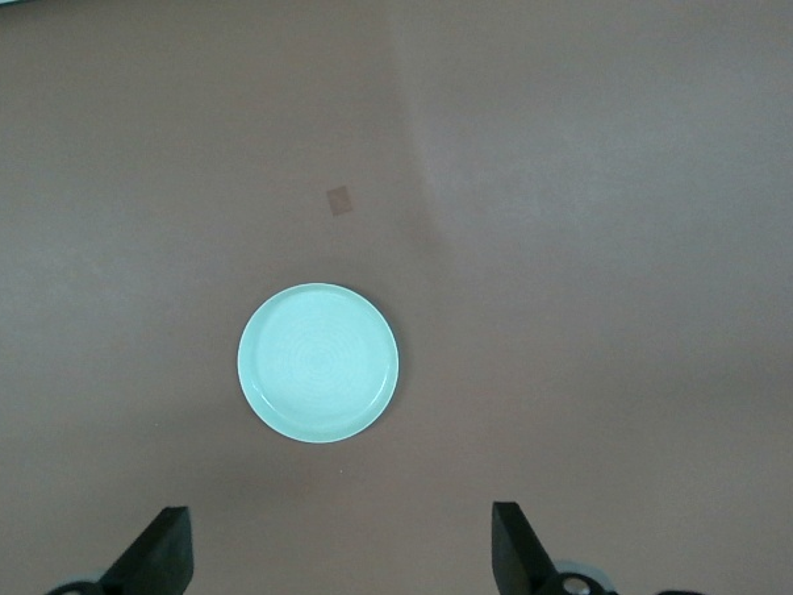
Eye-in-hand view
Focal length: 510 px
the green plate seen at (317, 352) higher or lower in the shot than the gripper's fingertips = Higher
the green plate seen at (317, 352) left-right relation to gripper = Left
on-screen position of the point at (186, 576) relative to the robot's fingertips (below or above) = Below
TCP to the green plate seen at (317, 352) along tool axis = 43.7 centimeters
